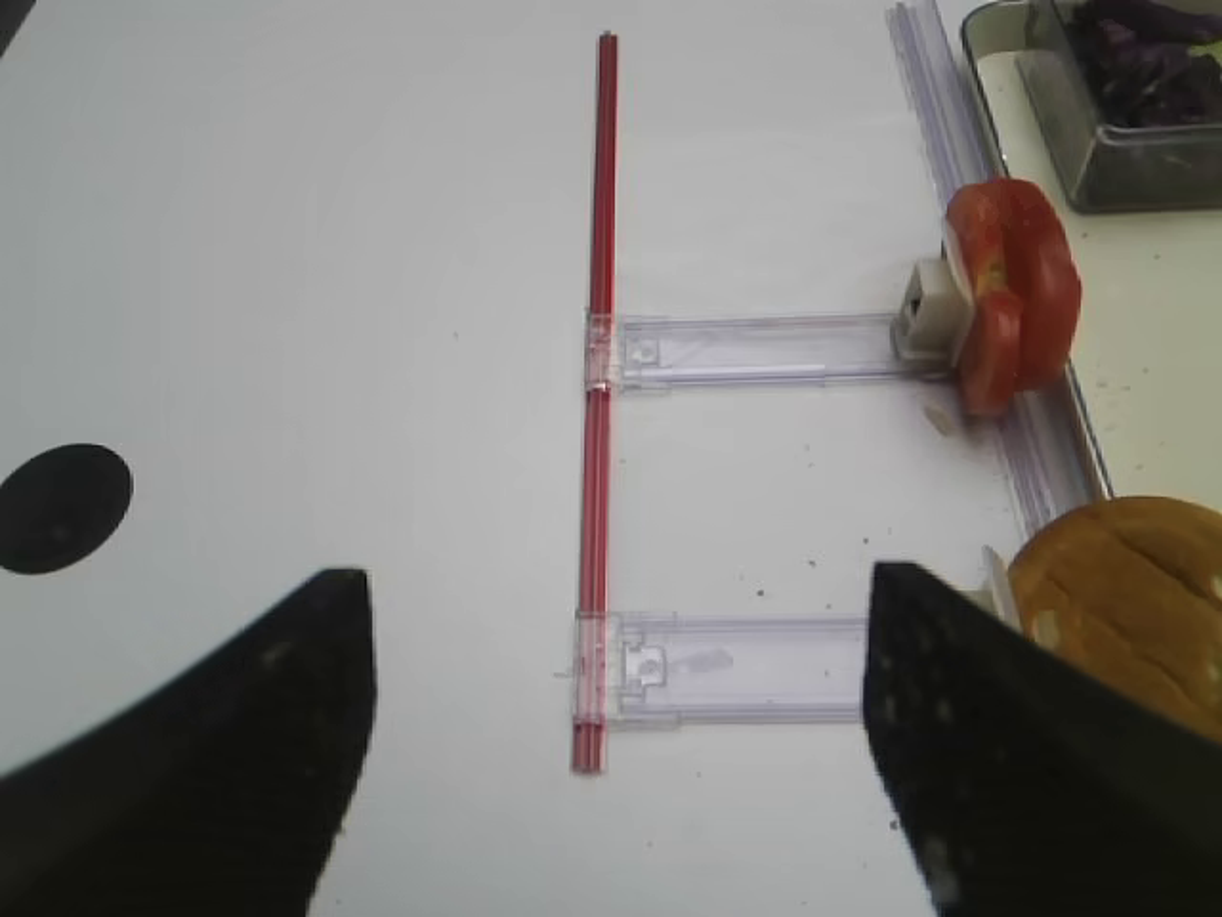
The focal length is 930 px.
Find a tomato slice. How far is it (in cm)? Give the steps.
Location: (990, 358)
Edge pixels: (987, 415), (992, 291)
Span in the image = sqrt((992 - 987)**2 + (415 - 291)**2) = 124 px
Physical span ~ 4.5 cm
Distance from the camera = focal length * physical span / span in the image = 930 * 4.5 / 124 = 33.8 cm
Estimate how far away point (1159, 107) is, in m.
0.417
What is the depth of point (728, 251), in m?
0.438
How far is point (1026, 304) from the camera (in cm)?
33.8
